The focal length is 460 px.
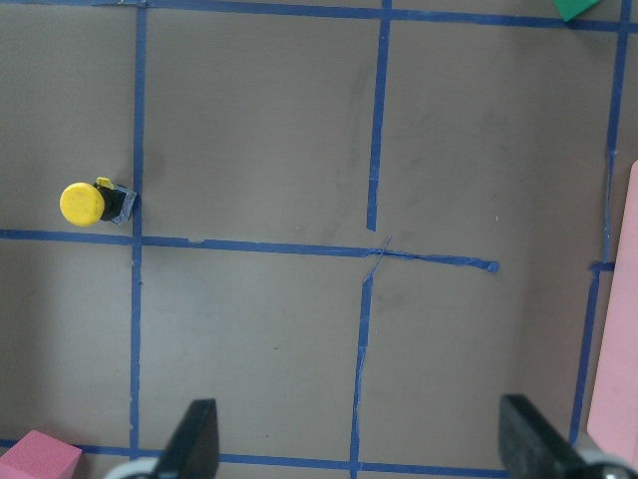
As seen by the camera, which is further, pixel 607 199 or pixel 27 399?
pixel 27 399

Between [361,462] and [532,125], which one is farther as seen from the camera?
[361,462]

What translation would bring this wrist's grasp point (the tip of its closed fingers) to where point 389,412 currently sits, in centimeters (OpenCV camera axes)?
(6.2, 12.7, 33.8)

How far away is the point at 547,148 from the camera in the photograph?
463mm

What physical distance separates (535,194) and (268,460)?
15.75 inches

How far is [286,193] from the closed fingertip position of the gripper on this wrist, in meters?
0.334

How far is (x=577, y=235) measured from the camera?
18.59 inches

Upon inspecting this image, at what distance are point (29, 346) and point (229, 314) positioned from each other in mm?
222

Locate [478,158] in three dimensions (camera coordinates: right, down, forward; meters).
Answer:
(0.159, -0.084, 0.465)

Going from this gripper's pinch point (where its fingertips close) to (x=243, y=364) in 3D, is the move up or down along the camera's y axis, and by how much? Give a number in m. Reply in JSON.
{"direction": "down", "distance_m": 0.074}

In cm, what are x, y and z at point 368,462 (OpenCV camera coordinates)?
(5.3, 24.2, 50.6)

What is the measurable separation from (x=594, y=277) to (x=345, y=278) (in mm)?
257

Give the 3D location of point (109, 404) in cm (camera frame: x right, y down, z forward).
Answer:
(-23.0, 17.8, 50.4)

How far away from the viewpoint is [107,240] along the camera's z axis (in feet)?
1.582

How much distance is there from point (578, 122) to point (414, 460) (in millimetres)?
392

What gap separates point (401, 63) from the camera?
1.496ft

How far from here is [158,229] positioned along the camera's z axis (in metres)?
0.480

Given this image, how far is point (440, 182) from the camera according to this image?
469 mm

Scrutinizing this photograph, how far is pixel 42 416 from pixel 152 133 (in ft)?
1.094

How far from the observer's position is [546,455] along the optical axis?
4.48 inches

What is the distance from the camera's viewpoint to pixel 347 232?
47.7 cm

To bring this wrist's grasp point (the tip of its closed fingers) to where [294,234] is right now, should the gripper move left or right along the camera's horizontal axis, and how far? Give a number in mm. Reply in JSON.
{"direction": "left", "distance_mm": 39}

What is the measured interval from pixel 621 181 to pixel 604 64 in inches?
4.58

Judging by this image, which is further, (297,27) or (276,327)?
(276,327)

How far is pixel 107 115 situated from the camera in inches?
18.39
